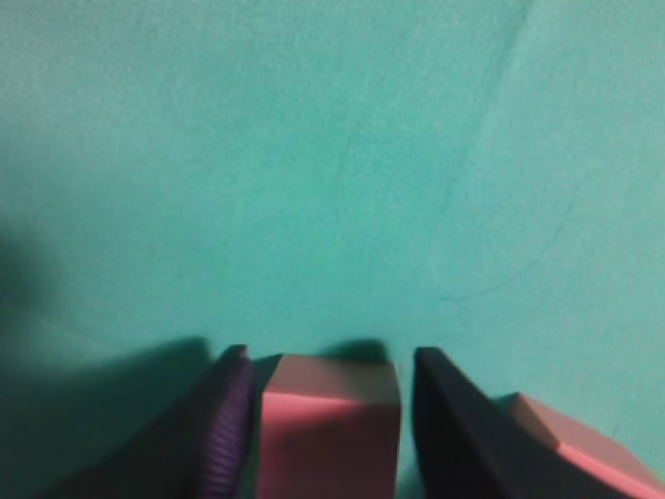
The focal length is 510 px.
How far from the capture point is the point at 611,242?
13.3 cm

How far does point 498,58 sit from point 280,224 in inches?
2.85

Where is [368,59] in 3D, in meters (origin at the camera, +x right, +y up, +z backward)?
(0.009, 0.046, -0.136)

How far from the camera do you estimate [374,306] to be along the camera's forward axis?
0.456 feet

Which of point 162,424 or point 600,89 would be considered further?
point 600,89

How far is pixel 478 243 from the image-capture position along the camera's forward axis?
13.6 cm

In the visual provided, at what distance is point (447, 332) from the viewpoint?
0.138 meters

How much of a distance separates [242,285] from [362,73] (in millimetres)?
66

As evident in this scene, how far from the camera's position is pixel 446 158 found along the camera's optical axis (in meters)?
0.136

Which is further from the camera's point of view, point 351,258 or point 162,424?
point 351,258

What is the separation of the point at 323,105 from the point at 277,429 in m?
0.082

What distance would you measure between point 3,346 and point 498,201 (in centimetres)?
14.3

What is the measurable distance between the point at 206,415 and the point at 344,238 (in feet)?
0.214

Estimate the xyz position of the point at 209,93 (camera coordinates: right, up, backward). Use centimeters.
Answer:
(-3.4, 3.8, -14.0)

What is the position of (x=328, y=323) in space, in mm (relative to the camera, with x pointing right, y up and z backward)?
(-2, -26, -140)

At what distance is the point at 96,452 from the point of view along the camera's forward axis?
147 millimetres

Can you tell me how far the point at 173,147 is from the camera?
0.462 ft

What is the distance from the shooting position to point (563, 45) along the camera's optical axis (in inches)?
5.24

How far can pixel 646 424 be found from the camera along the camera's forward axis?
0.136 metres

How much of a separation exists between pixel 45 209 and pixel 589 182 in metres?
0.147

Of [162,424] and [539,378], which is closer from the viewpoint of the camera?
[162,424]
